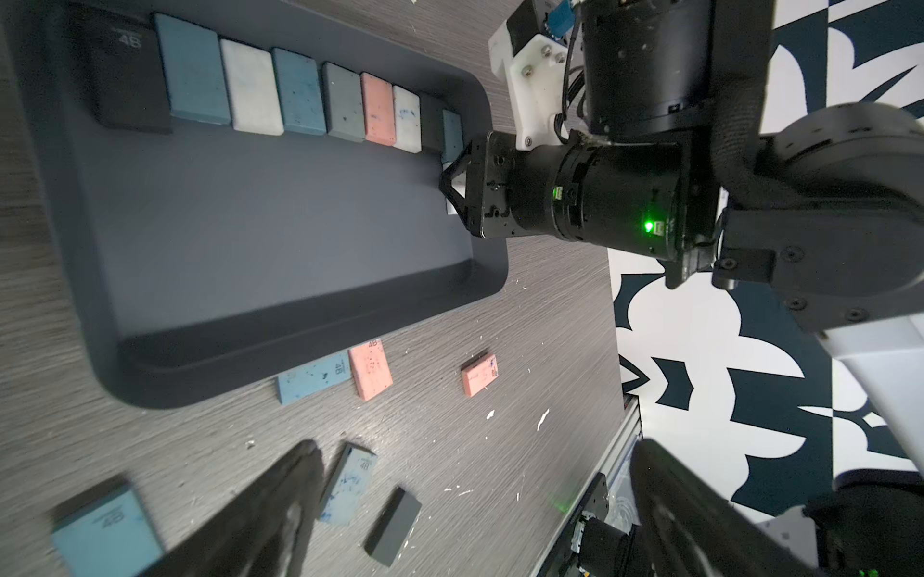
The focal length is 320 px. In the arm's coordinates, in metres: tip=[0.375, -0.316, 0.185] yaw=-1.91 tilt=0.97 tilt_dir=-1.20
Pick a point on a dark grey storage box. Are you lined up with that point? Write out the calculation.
Dark grey storage box: pixel (250, 360)
Spot straight below the gripper: (286, 384)
Gap right in the image ≈ -0.022 m
Gap up in the image ≈ 0.017 m
Image right, in the arm's axes = (cos(yaw), sin(yaw)) = (cos(-1.91), sin(-1.91)) = (-0.333, -0.943)
Image up, in the arm's axes = (-sin(yaw), cos(yaw)) = (0.943, -0.333)
Move = gap right · image right + gap up · image up = -0.022 · (-0.333, -0.943) + 0.017 · (0.943, -0.333) = (0.023, 0.015) m
Target = tip + move = (0.375, -0.316) + (0.023, 0.015) = (0.398, -0.301) m
Distance to move = √(0.023² + 0.015²) = 0.027 m
Lined up (within 0.02 m)? 0.027 ≥ 0.02, so no
